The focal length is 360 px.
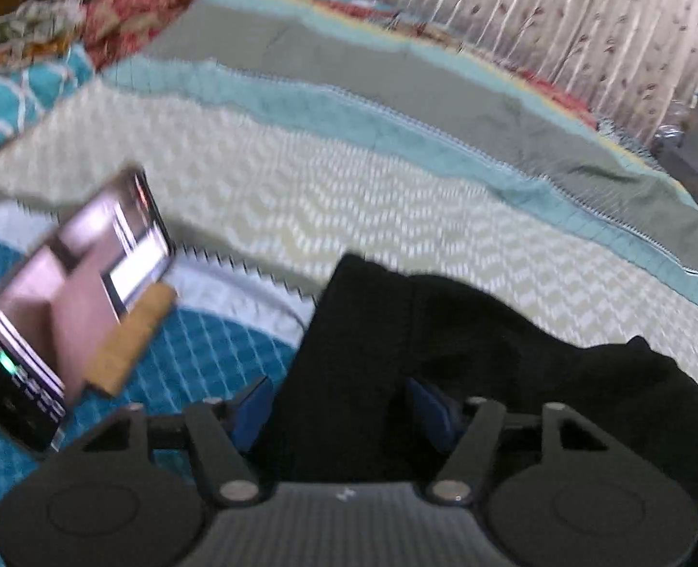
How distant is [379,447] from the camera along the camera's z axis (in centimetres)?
14.5

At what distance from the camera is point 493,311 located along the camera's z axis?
227mm

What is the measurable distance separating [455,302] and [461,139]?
360 mm

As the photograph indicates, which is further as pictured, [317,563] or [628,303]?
[628,303]

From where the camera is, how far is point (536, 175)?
1.618 feet

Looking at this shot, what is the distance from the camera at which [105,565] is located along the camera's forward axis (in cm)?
3.2

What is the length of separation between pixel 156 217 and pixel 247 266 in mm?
66

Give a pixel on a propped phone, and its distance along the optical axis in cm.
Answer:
(61, 296), 13.2 cm

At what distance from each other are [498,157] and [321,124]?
264mm

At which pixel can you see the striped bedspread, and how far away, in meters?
(336,194), 0.326 meters

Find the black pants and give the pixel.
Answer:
(432, 353)

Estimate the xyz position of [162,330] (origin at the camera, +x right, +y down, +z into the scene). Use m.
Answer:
(-0.106, 0.026, 0.186)

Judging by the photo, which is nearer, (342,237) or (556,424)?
(556,424)

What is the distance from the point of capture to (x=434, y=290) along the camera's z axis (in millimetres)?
210

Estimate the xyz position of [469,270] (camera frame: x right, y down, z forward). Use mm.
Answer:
(108, -12, 311)

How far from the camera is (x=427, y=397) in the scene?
124mm

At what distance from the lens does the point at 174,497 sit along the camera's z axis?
53 millimetres

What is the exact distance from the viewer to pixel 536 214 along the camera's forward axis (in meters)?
0.46

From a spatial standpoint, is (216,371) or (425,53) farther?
(425,53)

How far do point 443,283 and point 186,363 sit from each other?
15.8cm
